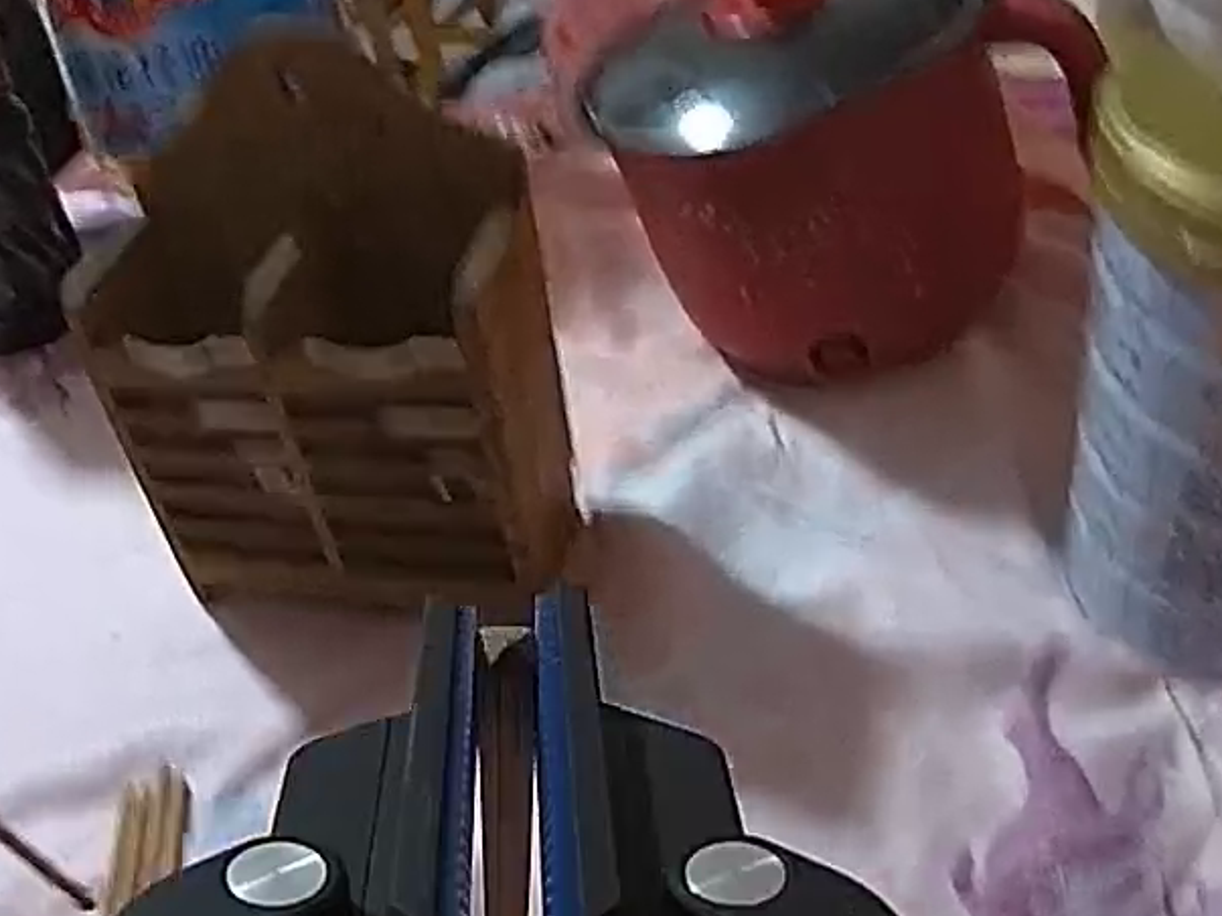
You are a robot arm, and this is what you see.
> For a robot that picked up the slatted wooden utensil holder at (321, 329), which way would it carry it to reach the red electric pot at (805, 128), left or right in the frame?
right
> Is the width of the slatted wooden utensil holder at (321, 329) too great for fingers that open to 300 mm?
No.
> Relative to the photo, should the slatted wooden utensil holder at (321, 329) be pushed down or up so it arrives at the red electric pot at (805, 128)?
up
